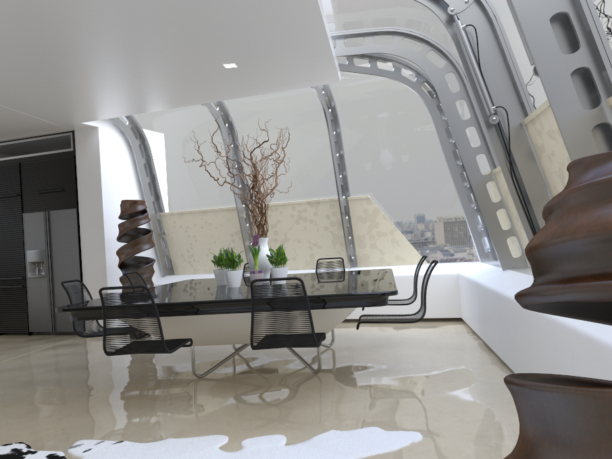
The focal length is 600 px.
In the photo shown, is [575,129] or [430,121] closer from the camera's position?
[575,129]

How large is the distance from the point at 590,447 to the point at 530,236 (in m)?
3.94

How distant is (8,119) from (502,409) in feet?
22.4

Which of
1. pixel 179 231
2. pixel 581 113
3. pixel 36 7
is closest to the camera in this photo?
pixel 581 113

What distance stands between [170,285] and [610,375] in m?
4.74

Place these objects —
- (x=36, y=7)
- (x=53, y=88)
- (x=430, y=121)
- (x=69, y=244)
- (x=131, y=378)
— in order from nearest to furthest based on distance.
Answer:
1. (x=36, y=7)
2. (x=131, y=378)
3. (x=53, y=88)
4. (x=430, y=121)
5. (x=69, y=244)

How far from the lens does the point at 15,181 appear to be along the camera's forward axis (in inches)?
353

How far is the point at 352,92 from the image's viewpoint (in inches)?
307

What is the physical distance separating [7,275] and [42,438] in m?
6.01

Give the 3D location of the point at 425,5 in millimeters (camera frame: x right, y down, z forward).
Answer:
(918, -1719, 4587)

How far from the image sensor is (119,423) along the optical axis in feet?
13.1

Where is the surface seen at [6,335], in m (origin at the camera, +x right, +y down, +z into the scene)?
(-4.47, 1.59, 9.03)

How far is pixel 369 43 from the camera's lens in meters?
6.17

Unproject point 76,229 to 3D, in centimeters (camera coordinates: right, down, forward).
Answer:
(-323, 0, 852)

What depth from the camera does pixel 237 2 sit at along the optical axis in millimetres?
4395

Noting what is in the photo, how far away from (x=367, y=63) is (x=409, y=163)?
1.46 m

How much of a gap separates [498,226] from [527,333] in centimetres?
222

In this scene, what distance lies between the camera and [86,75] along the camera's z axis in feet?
19.6

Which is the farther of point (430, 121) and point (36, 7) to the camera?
point (430, 121)

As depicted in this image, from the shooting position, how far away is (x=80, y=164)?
335 inches

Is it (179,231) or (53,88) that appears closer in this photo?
(53,88)

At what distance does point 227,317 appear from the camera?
15.0 feet

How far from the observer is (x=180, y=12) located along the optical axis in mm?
4525
